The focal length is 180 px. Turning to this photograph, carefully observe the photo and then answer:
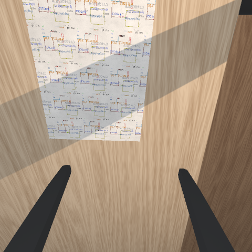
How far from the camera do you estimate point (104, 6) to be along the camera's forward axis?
0.954 ft

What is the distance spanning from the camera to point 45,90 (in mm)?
361

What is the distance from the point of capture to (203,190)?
5.592 feet

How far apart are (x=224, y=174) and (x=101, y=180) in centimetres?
149.4

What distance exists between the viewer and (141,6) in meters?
0.292

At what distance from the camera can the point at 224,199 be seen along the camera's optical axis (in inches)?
70.10

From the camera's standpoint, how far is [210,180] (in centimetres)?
164.0

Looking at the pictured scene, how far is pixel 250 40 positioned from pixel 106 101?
3.639 feet

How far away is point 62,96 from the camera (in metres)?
0.368

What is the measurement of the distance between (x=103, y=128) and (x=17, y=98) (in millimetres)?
185

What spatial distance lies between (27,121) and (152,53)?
0.297m

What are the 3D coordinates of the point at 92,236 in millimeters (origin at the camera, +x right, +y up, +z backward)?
(-117, -390, -637)

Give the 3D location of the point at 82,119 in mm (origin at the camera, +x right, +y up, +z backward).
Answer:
(-96, 14, -396)

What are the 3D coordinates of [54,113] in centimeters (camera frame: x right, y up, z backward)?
(-15.1, 2.7, -38.7)

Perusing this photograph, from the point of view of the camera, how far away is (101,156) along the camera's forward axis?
1.480ft

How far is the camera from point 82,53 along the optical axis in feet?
1.073
